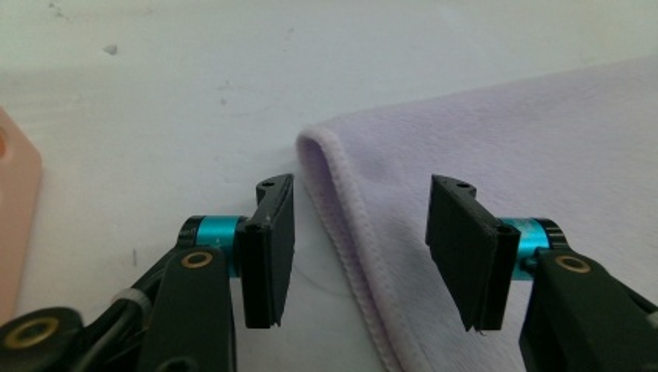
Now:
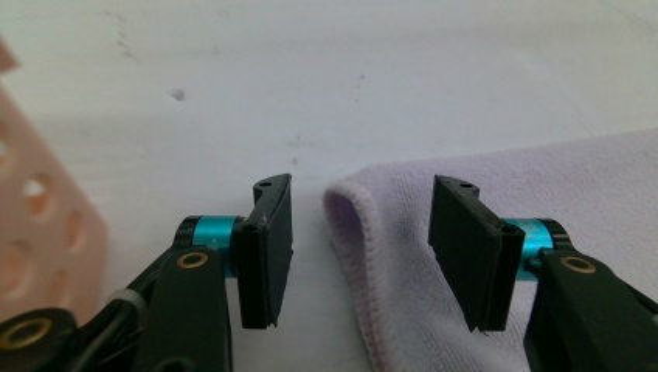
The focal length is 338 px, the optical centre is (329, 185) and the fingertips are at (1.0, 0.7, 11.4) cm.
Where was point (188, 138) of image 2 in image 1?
[122, 86]
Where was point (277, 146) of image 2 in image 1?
[207, 90]
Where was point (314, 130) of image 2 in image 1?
[243, 76]
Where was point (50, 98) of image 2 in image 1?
out of view
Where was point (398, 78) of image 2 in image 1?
[325, 30]
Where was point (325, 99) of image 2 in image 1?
[254, 50]
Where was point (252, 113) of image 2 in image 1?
[184, 64]
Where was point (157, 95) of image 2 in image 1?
[90, 50]
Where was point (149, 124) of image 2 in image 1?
[83, 75]
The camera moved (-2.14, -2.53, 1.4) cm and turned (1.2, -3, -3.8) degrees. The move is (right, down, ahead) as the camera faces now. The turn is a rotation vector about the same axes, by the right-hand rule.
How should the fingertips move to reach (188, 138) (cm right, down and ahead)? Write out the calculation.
Same point in image 1: (122, 86)
Lens distortion: small
With the camera's turn undone = (122, 86) rotated by (-1.2, 3, 3.8) degrees = (153, 84)
Disparity in y = 84 - 138 = -54 px
Pixels from centre = 84 - 185 = -101 px
Depth = (focal length × move down - pixels from centre × move ahead) / disparity = (338 × (-2.53) - (-101) × 1.4) / (-54) = (-855.14 - (-141.4)) / (-54) = -713.74 / (-54) = 13.2 cm
Right of the camera = (x - centre x) × depth / focal length = (188 - 329) × 13.2 / 338 = -5.5 cm
Down from the camera = (y - centre y) × depth / focal length = (138 - 185) × 13.2 / 338 = -1.8 cm
Offset = (right, down, depth) - fingertips = (-5.5, -1.8, 13.2) - (1.0, 0.7, 11.4) = (-6.5, -2.5, 1.8) cm
If I closed now, would that point be between the fingertips? no
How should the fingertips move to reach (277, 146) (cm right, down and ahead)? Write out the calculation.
Same point in image 1: (207, 90)
Lens distortion: small
With the camera's turn undone = (207, 90) rotated by (-1.2, 3, 3.8) degrees = (233, 92)
Disparity in y = 92 - 146 = -54 px
Pixels from centre = 92 - 185 = -93 px
Depth = (focal length × move down - pixels from centre × move ahead) / disparity = (338 × (-2.53) - (-93) × 1.4) / (-54) = (-855.14 - (-130.2)) / (-54) = -724.94 / (-54) = 13.4 cm
Right of the camera = (x - centre x) × depth / focal length = (277 - 329) × 13.4 / 338 = -2.1 cm
Down from the camera = (y - centre y) × depth / focal length = (146 - 185) × 13.4 / 338 = -1.5 cm
Offset = (right, down, depth) - fingertips = (-2.1, -1.5, 13.4) - (1.0, 0.7, 11.4) = (-3.1, -2.2, 2.0) cm
If I closed now, would that point be between the fingertips? no
